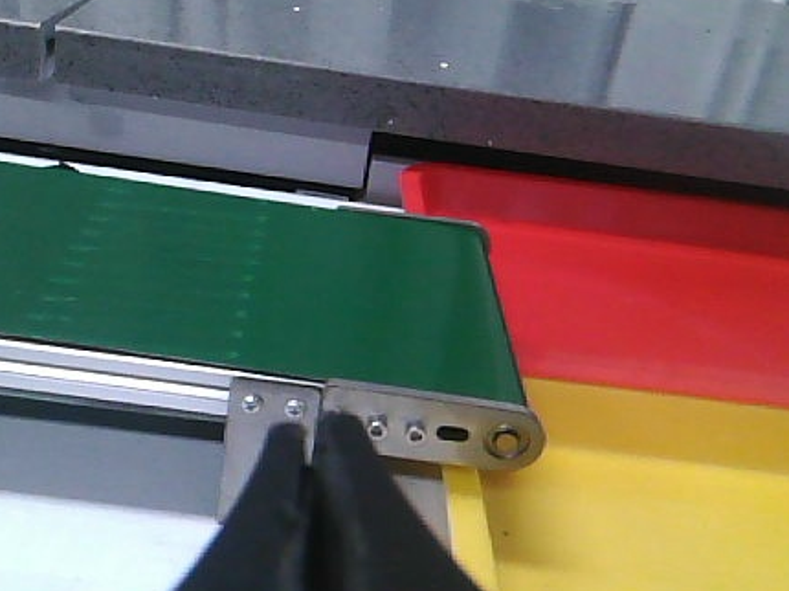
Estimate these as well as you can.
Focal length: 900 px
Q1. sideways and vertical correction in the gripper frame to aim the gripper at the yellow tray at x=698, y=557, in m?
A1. right by 0.151m, down by 0.173m

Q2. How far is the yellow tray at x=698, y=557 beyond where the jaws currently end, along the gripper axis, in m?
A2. ~0.199m

